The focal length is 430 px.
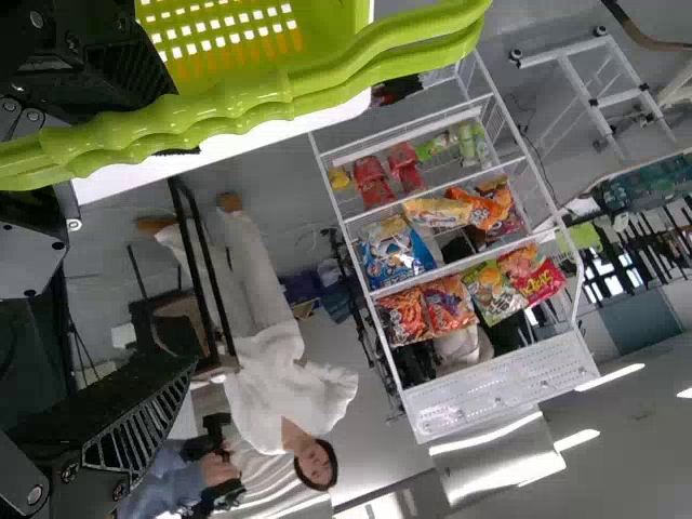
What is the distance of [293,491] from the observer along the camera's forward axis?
3.48 meters

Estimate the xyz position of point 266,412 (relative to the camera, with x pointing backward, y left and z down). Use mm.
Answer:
(-2049, 380, 761)

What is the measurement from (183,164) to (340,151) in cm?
90.6

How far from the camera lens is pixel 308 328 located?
4.72 m

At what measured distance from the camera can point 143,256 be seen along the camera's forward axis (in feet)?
9.02

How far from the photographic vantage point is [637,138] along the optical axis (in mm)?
3479

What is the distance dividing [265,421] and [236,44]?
1.97 metres

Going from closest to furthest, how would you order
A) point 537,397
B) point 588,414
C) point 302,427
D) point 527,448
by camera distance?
point 537,397 < point 302,427 < point 527,448 < point 588,414

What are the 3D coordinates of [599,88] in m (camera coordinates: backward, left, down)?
(-2.470, -1.494, -0.984)

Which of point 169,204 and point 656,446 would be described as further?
point 656,446

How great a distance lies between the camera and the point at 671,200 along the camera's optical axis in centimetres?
183.2

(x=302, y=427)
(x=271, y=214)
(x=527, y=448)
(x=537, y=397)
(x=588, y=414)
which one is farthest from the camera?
(x=588, y=414)

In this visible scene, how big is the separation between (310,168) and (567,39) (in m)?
1.46

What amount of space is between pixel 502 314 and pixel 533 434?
2.46 meters

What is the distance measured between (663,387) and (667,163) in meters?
5.16

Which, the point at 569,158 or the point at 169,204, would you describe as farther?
the point at 569,158

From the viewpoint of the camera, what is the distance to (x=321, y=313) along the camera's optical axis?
4.71 m

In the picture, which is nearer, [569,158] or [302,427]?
[302,427]

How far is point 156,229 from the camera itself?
2.34 m

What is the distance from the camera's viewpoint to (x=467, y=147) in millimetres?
1683

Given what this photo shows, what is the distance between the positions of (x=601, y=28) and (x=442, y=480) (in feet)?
10.78

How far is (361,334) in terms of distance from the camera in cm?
350.5

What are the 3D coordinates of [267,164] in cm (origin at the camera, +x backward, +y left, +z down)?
(-229.5, 41.9, -48.9)
